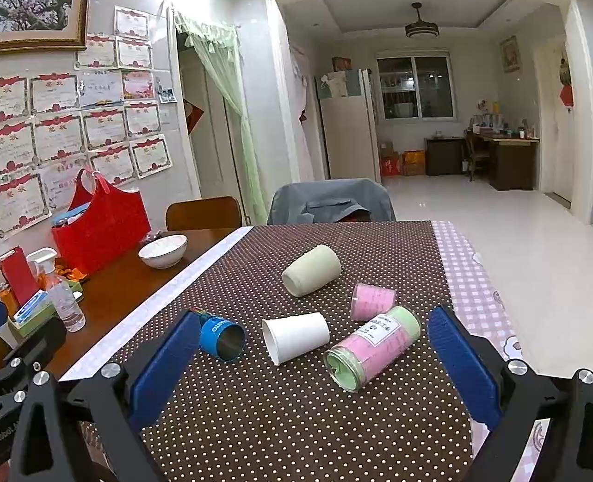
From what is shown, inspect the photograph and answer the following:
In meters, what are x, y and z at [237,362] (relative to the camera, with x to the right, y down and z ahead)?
(-0.094, 0.190, 0.414)

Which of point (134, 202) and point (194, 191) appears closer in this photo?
point (134, 202)

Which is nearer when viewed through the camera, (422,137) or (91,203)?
(91,203)

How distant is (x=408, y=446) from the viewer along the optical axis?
0.237 meters

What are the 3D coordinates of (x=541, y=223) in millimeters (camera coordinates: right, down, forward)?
(2439, -148, 2075)

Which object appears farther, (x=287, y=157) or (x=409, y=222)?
(x=287, y=157)

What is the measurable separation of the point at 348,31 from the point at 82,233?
15.493 ft

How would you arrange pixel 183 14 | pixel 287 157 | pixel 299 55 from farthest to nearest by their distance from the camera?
pixel 299 55 > pixel 287 157 > pixel 183 14

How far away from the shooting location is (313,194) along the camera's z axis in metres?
1.167

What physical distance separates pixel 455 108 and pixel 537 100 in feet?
5.813

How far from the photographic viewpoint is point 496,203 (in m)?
2.737

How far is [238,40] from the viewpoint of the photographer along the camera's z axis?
213.2 cm

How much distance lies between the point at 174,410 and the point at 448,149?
4.924m

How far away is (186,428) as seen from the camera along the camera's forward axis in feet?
0.967

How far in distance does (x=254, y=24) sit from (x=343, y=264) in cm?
251.3

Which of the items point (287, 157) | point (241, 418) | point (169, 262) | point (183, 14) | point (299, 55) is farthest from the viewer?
point (299, 55)

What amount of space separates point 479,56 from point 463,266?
5.139m

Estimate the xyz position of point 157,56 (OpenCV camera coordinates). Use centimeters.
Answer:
(-84.9, -108.4, 130.0)

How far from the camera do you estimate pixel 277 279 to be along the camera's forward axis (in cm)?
64.2

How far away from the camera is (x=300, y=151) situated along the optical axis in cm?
262.2

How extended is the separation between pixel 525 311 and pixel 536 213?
1.839 m

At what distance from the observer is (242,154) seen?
248.9cm

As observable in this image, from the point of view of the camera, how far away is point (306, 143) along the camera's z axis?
2835 millimetres
